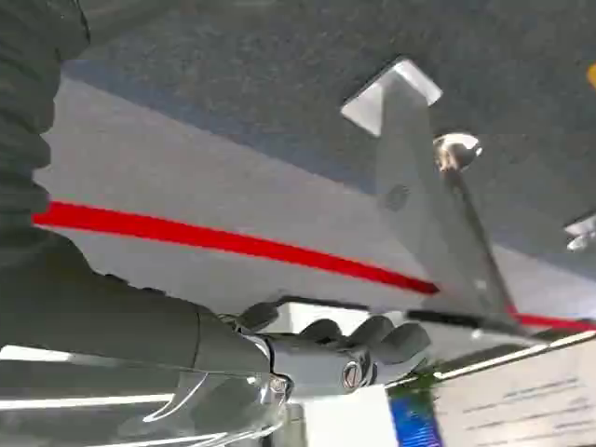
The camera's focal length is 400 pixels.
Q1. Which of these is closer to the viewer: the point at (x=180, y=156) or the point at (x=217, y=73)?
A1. the point at (x=217, y=73)

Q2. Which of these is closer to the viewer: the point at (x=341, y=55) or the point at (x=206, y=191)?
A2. the point at (x=341, y=55)

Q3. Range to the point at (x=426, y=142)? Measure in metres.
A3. around 1.38 m

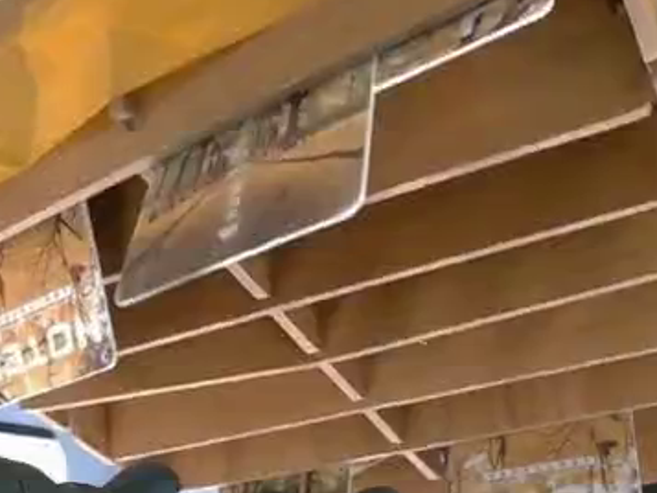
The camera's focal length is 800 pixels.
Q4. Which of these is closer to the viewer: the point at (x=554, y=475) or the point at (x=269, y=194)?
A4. the point at (x=269, y=194)

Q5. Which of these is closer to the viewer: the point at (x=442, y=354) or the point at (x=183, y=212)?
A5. the point at (x=183, y=212)

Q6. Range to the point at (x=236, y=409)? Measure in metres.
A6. around 0.26 m

